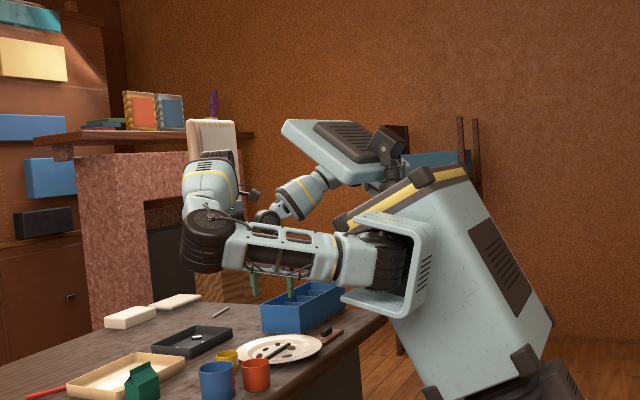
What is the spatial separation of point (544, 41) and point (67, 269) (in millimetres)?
3724

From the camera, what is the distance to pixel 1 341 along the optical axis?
3848 mm

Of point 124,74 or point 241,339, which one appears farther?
point 124,74

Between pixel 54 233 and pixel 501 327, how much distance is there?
3737 millimetres

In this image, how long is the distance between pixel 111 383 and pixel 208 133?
2023 mm

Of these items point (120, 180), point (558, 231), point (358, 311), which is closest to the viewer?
point (358, 311)

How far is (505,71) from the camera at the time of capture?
401.6cm

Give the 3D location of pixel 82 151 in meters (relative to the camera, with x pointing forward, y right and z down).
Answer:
(4.512, -1.827, -0.373)

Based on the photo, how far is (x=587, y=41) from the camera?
3771 millimetres

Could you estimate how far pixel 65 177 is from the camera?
14.004ft

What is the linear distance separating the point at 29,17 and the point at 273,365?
11.666 feet

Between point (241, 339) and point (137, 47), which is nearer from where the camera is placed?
point (241, 339)

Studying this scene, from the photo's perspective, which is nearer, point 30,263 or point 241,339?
point 241,339

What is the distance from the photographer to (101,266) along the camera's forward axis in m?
3.78

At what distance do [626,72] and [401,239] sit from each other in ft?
10.48

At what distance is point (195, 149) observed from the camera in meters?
3.34

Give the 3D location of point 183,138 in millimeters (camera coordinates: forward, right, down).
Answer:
(4171, -971, -437)

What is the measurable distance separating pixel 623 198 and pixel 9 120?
4.05m

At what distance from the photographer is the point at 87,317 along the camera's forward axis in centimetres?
446.8

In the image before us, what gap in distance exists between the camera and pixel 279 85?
4.83 metres

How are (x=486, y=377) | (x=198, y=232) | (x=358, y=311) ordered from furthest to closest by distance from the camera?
(x=358, y=311)
(x=486, y=377)
(x=198, y=232)

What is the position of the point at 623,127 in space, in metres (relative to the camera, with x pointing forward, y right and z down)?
(3.726, 1.928, -0.461)

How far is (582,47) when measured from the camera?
378.7 centimetres
